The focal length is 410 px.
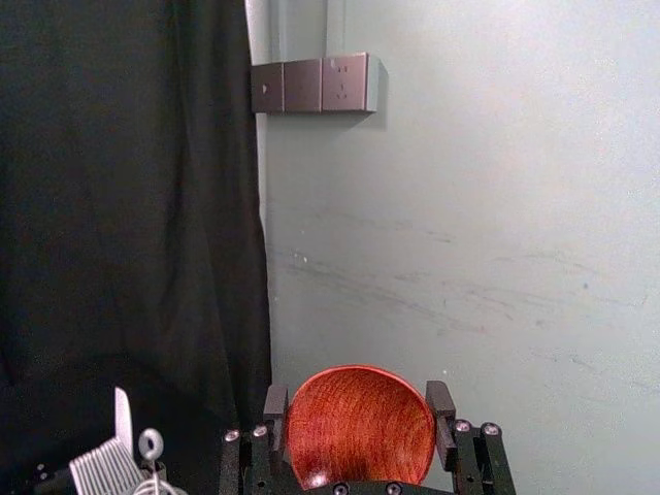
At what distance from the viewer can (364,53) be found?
2.122 ft

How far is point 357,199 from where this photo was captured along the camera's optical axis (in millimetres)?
739

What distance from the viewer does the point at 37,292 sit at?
0.68 m

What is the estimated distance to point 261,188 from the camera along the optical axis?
87.8 centimetres

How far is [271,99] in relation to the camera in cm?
78.3

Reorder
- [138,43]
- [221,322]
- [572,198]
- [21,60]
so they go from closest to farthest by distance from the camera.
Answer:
[572,198] → [21,60] → [138,43] → [221,322]

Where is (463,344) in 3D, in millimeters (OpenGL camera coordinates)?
(225, -162, -679)

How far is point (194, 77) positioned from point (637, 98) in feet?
2.26

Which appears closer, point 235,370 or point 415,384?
point 415,384

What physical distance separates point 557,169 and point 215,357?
2.476 feet

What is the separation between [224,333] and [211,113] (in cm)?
47.3

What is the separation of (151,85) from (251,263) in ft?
1.28

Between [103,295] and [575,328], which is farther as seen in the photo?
[103,295]

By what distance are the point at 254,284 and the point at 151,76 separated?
0.45m

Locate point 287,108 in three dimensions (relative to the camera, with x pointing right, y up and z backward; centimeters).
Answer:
(-8.0, 26.4, -76.6)

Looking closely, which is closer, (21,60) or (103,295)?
(21,60)

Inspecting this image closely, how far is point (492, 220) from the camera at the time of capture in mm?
607

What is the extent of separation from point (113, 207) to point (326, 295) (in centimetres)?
43.2

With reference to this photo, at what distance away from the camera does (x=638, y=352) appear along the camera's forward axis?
533 millimetres

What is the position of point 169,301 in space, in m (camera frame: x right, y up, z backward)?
(-0.334, -0.111, -0.846)

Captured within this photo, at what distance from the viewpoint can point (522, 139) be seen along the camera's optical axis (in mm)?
559

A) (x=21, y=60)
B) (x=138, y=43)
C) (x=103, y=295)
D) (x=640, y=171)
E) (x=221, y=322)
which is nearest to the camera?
(x=640, y=171)

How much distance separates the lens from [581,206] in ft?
1.76
